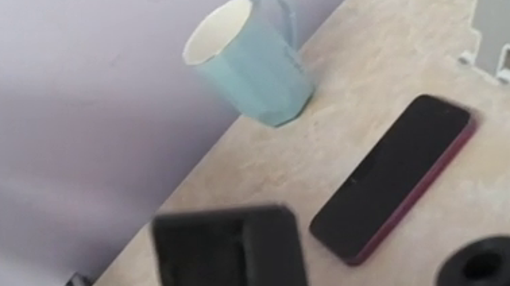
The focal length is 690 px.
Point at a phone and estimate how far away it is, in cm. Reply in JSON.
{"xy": [421, 142], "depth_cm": 51.4}
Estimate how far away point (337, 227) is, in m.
0.528
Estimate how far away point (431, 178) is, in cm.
49.6
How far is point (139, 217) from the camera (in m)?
0.800
